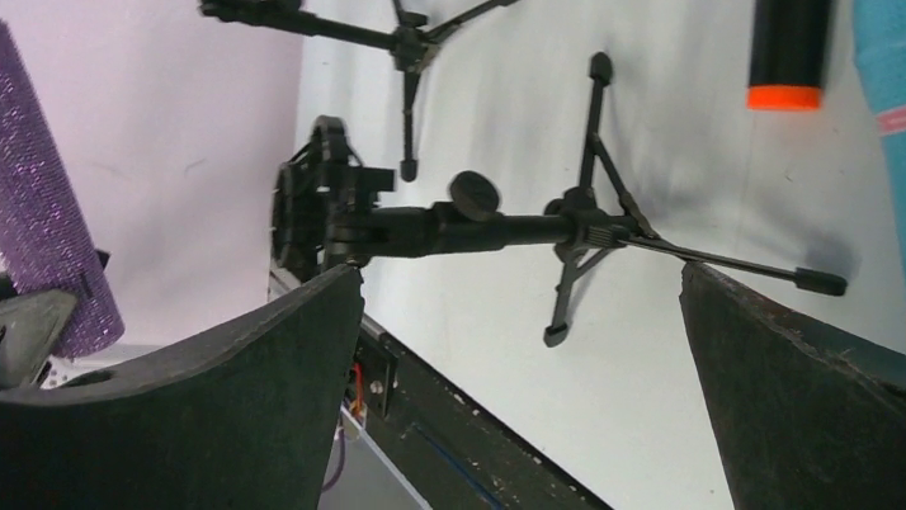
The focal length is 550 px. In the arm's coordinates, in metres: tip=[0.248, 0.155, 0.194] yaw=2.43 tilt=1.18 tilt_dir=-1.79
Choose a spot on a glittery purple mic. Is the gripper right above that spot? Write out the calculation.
Glittery purple mic: pixel (31, 212)
Where the gripper would land: (798, 259)
Offset right in the image ≈ -0.256 m
Offset up in the image ≈ 0.024 m
Image right, in the arm's axes = (cos(yaw), sin(yaw)) = (cos(2.43), sin(2.43)) = (-0.757, 0.653)
Image up, in the arm's axes = (-sin(yaw), cos(yaw)) = (-0.653, -0.757)
Move = offset right × image right + offset up × image up = -0.256 × (-0.757, 0.653) + 0.024 × (-0.653, -0.757) = (0.178, -0.185) m
Target = tip + move = (0.248, 0.155) + (0.178, -0.185) = (0.426, -0.030) m
Distance to move = √(0.178² + (-0.185)²) = 0.257 m
Lined up (within 0.02 m)? 0.257 ≥ 0.02, so no
